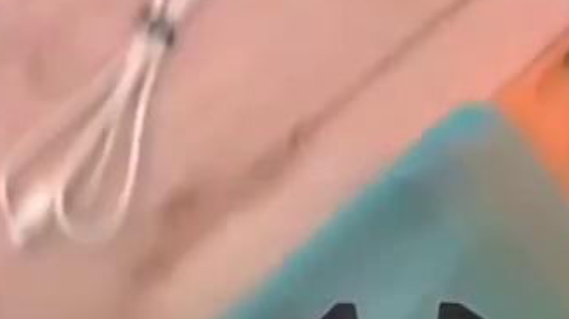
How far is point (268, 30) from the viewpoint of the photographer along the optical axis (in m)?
0.252

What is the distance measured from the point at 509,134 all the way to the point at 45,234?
207mm

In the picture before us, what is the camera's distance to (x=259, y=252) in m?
0.231

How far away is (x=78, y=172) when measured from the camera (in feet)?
0.733

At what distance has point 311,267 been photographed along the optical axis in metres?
0.234

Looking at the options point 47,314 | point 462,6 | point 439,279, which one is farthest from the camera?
point 462,6

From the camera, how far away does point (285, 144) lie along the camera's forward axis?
0.796 feet

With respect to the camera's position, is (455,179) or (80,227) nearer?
(80,227)

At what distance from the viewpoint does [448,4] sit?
0.895 feet

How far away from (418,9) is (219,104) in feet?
0.348

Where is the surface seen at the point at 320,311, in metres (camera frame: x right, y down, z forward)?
(0.015, 0.064, 0.231)

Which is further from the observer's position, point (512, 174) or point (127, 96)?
point (512, 174)

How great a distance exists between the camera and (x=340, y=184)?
244 millimetres

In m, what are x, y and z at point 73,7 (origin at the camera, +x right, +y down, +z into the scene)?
(-0.082, -0.059, 0.237)

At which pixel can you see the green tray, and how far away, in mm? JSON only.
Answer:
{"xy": [512, 271], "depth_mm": 253}

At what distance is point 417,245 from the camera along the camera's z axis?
24.6 cm

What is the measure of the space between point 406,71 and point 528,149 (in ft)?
0.236

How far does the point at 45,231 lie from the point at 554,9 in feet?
0.850
